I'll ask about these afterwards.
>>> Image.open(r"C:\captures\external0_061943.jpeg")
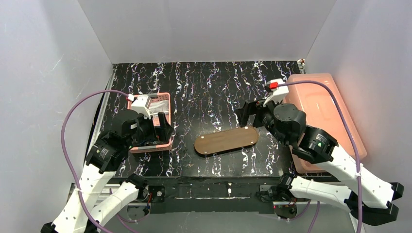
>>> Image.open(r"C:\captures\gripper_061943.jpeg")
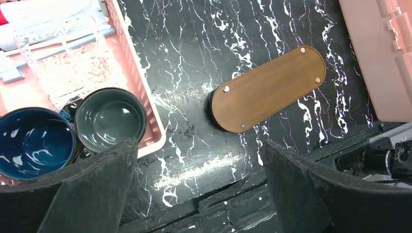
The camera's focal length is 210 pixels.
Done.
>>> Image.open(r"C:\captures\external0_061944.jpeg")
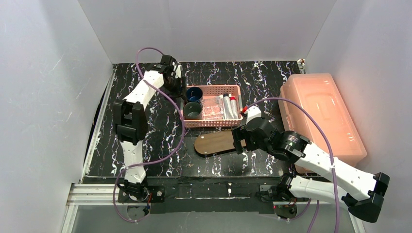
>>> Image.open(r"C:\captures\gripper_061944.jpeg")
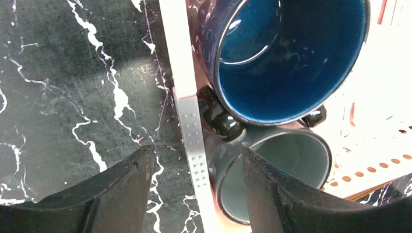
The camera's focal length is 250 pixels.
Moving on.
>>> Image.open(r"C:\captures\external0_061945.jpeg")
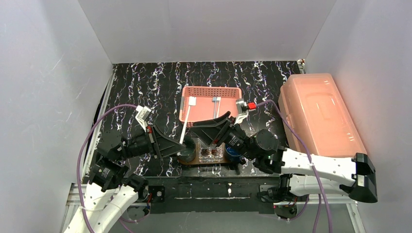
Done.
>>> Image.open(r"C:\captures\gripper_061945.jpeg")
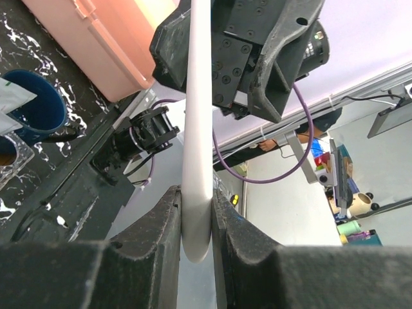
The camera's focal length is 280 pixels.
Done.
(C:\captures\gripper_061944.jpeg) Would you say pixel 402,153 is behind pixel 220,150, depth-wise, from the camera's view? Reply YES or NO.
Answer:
YES
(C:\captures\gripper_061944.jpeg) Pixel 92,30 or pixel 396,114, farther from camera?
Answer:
pixel 396,114
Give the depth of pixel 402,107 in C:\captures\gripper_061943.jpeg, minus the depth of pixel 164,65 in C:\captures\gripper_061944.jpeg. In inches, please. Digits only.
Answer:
11.0
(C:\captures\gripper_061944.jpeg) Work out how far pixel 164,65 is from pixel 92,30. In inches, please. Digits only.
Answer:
2.3
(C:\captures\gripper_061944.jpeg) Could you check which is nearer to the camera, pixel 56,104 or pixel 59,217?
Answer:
pixel 59,217
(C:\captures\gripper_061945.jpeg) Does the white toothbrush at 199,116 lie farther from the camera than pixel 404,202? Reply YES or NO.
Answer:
NO
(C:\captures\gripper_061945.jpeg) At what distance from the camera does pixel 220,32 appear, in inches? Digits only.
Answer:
8.3
